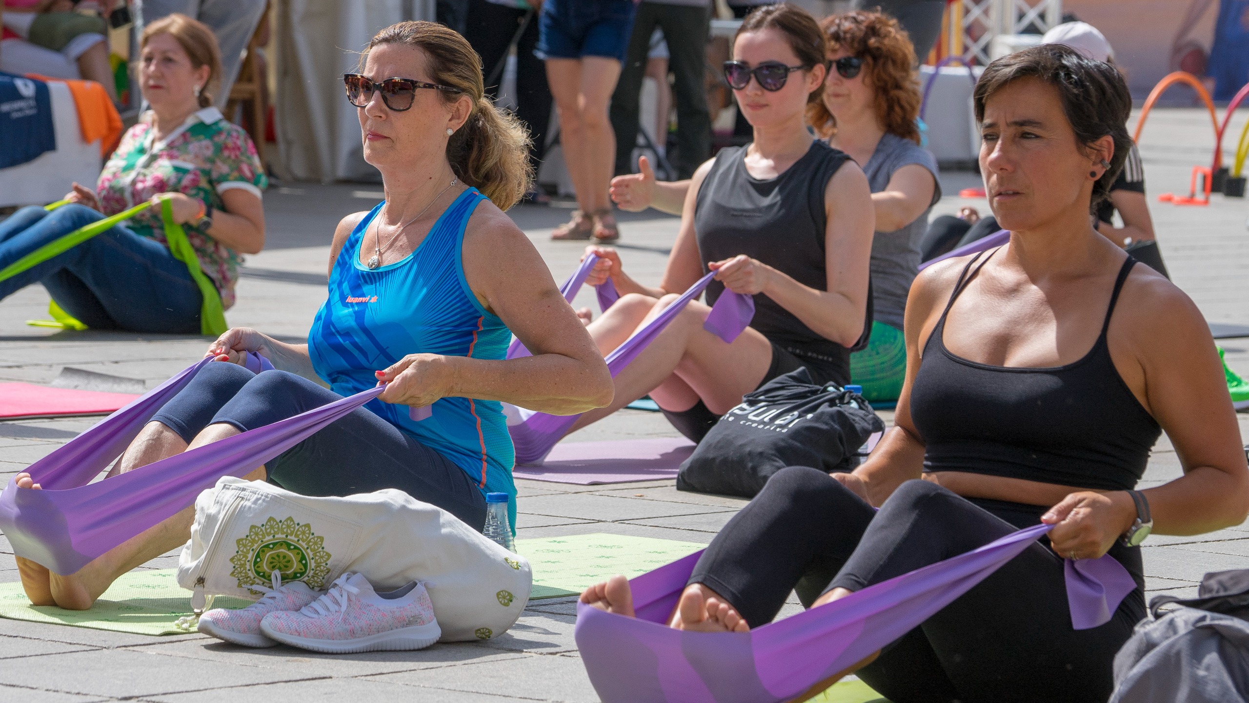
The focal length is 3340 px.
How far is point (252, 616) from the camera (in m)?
5.79
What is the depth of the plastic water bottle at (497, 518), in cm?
679.7
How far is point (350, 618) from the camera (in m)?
5.81
